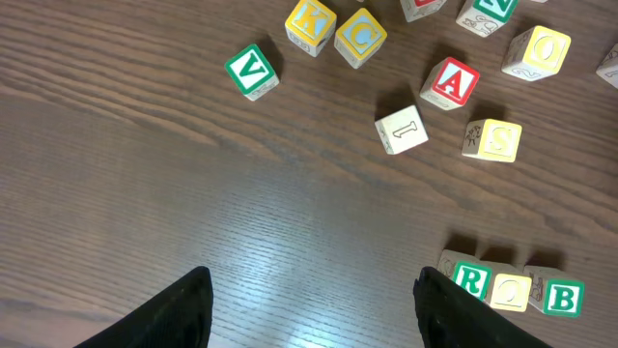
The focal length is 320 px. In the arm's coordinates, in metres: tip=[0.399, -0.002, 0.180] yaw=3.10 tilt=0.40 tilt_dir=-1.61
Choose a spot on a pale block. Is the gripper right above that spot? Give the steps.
Pale block: pixel (400, 127)
Spot straight below the gripper: (309, 201)
Offset right in the picture ~ 0.069 m
Offset up in the picture ~ 0.064 m
Picture right, in the arm's axes = (cos(yaw), sin(yaw)) = (cos(3.10), sin(3.10)) = (-0.999, 0.042)
Picture up, in the arm's axes = (-sin(yaw), cos(yaw)) = (-0.042, -0.999)
Move = offset right * picture right + offset up * picture up = 0.069 * (-0.999, 0.042) + 0.064 * (-0.042, -0.999) = (-0.072, -0.061) m
Goal = tip + move = (0.399, -0.002) + (-0.072, -0.061) = (0.327, -0.063) m
Length of the move = sqrt((-0.072)**2 + (-0.061)**2) = 0.094 m
Lined up (within 0.02 m)? 0.094 >= 0.02, so no
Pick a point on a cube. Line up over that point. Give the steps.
Cube: pixel (361, 34)
Spot straight below the gripper: (309, 201)
Offset right in the picture ~ 0.037 m
Offset up in the picture ~ 0.134 m
Picture right, in the arm's axes = (cos(yaw), sin(yaw)) = (cos(3.10), sin(3.10)) = (-0.999, 0.042)
Picture up, in the arm's axes = (-sin(yaw), cos(yaw)) = (-0.042, -0.999)
Move = offset right * picture right + offset up * picture up = 0.037 * (-0.999, 0.042) + 0.134 * (-0.042, -0.999) = (-0.043, -0.132) m
Goal = tip + move = (0.399, -0.002) + (-0.043, -0.132) = (0.356, -0.134) m
Length of the move = sqrt((-0.043)**2 + (-0.132)**2) = 0.139 m
Lined up before moving (within 0.02 m)? 0.139 >= 0.02, so no
